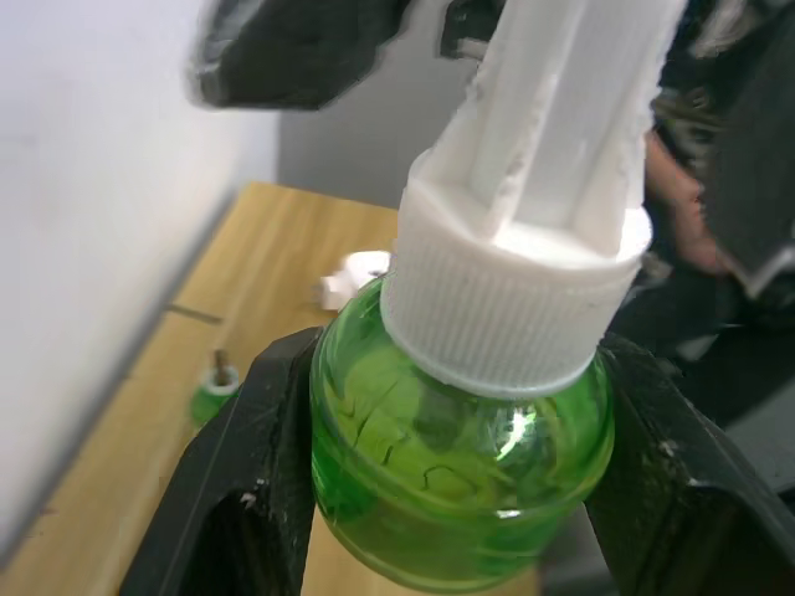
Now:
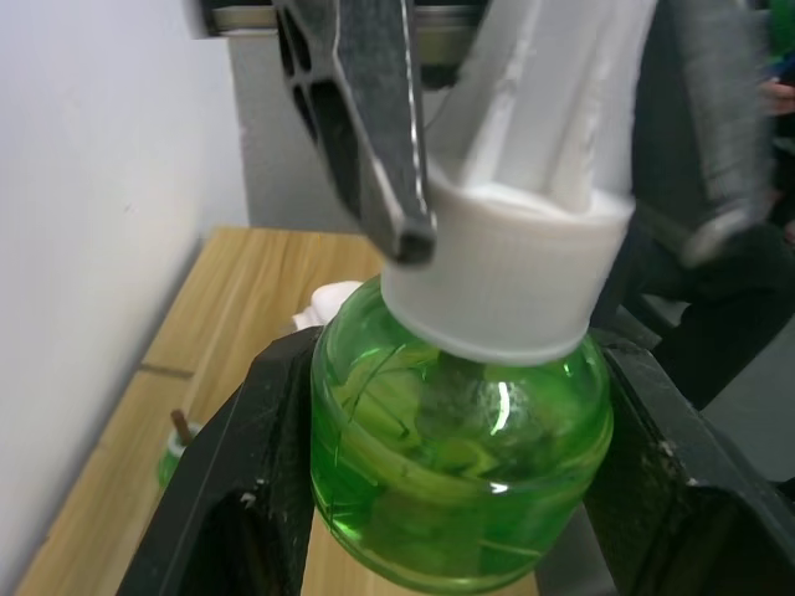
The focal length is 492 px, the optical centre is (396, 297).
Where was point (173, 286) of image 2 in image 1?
[210, 231]
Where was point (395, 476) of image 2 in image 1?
moved
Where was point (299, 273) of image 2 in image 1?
[329, 238]
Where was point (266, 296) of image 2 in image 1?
[296, 255]
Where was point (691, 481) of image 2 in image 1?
on the gripper
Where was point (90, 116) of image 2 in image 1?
[167, 49]
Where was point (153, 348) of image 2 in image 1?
[182, 292]
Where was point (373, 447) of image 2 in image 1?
moved
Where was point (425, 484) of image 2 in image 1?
moved
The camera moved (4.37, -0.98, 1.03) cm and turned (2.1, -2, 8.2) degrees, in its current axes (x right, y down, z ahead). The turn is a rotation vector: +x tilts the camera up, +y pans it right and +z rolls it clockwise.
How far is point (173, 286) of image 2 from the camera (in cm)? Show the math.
Same point in image 1: (210, 231)
Lens distortion: small
With the camera's turn undone = (210, 231) rotated by (-2.1, 2, -8.2) degrees = (224, 275)
Shift in x = 224 - 173 = 51 px
Pixels from centre = 224 - 396 = -172 px
Depth = (focal length * move right - pixels from centre * move ahead) / shift = (492 * 4.37 - (-172) * 1.03) / 51 = (2150.04 - (-177.16)) / 51 = 2327.2 / 51 = 45.6 cm
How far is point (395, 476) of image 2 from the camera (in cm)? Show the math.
Same point in image 1: it moved, so can't triangulate
Depth by eye: about 6.2 cm
